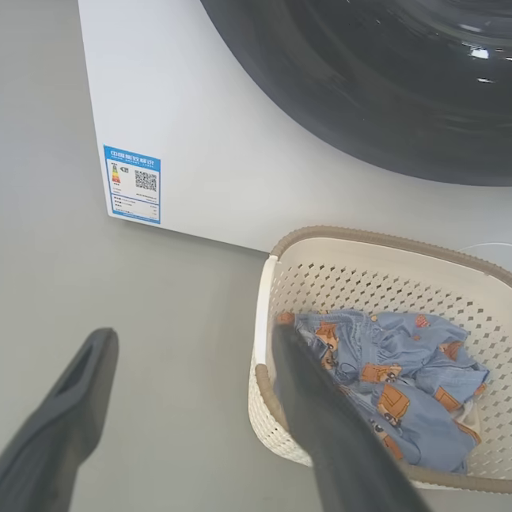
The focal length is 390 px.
Measured from the camera, what are the coordinates of the blue label sticker along x right, y down, z forward? Please use meters.
=> [-0.077, -0.109, 0.432]
